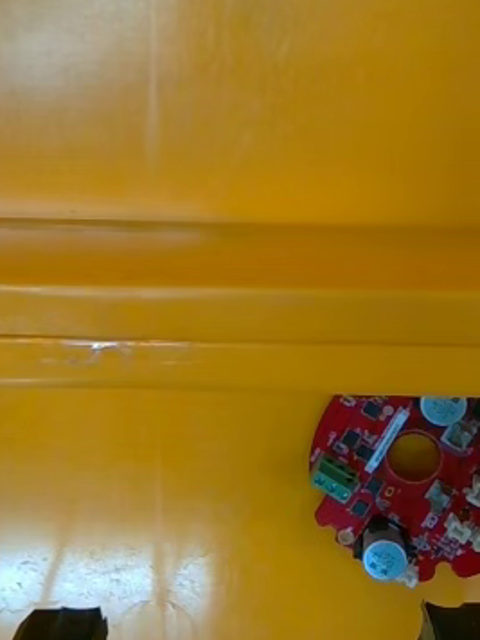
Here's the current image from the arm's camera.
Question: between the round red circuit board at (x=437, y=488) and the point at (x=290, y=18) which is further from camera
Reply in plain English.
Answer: The round red circuit board at (x=437, y=488) is deeper.

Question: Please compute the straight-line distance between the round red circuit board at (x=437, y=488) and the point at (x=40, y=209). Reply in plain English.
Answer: The distance is about 17.5 cm.

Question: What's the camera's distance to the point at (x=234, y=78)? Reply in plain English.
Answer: Depth: 23.0 cm.

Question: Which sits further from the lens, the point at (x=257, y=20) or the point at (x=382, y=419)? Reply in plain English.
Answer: I'd go with the point at (x=382, y=419).

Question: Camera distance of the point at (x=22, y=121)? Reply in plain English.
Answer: Depth: 23.7 cm.

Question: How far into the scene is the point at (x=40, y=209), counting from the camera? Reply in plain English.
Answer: 24.6 cm.

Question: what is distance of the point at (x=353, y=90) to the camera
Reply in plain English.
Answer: Around 23.0 cm.

